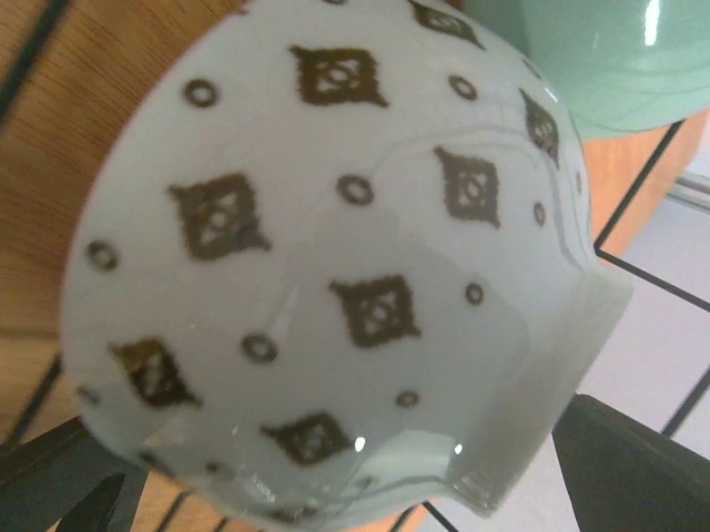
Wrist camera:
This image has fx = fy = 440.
Tell me the distance between the camera and point (x=488, y=175).
A: 1.5 inches B: 2.4 inches C: 1.0 inches D: 0.6 inches
B: 2.4 inches

What distance separates point (x=97, y=443) from the camera?
A: 4.7 inches B: 2.9 inches
B: 2.9 inches

Guess how far point (x=545, y=389) is from the lens.
A: 2.6 inches B: 3.9 inches
A: 2.6 inches

